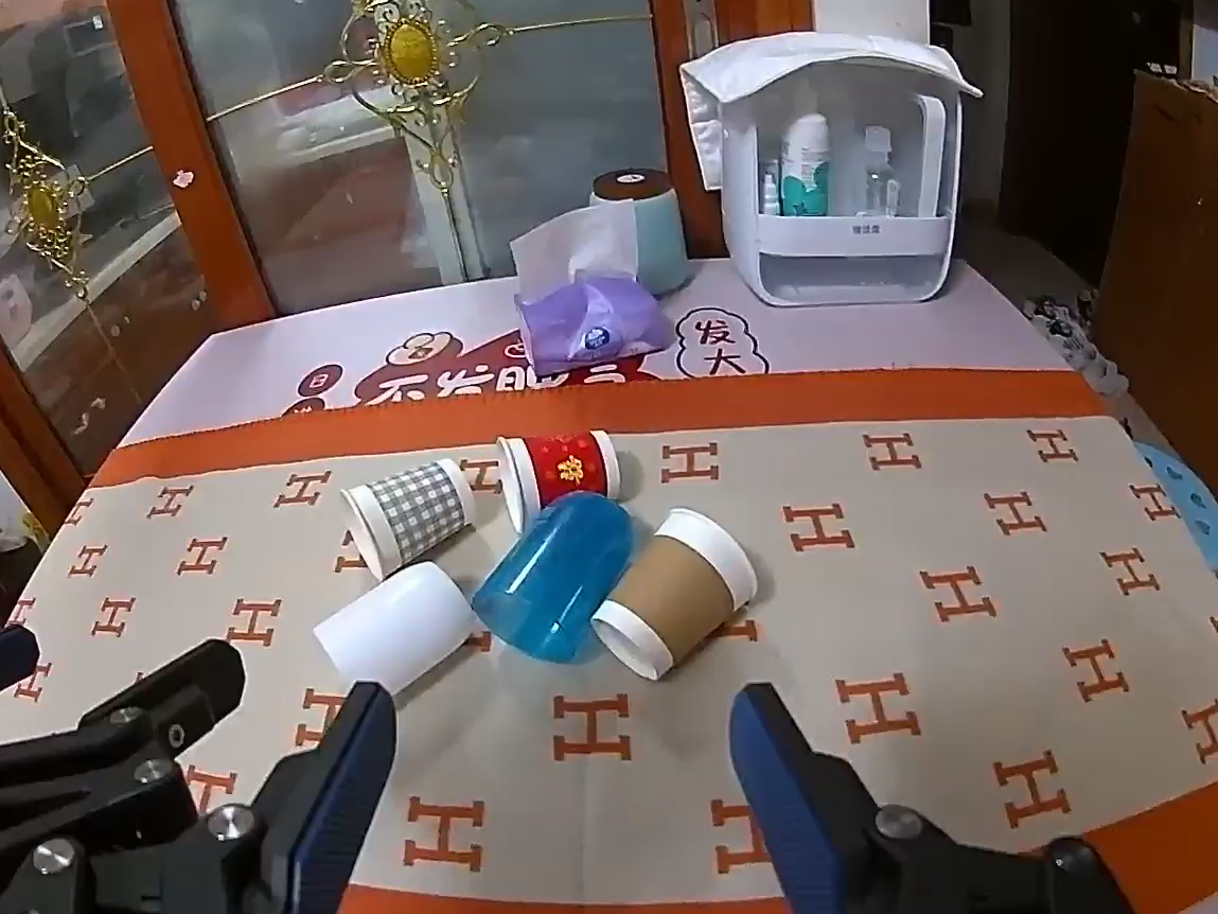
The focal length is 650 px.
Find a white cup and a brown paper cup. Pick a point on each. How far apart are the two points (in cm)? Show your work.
White cup: at (415, 618), depth: about 38.4 cm
Brown paper cup: at (692, 580), depth: about 36.0 cm
Difference in the image plane: about 16.5 cm
Depth difference = 38.4 - 36.0 = 2.4 cm
Distance = sqrt(difference in the image plane^2 + depth difference^2) = sqrt(16.5^2 + 2.4^2) = 16.7 cm
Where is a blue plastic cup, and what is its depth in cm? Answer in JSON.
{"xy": [539, 599], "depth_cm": 36.6}
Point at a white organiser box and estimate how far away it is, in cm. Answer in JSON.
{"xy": [839, 260], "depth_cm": 62.1}
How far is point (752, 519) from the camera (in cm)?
46.0
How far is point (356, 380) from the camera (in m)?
0.686
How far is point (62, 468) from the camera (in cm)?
114.0
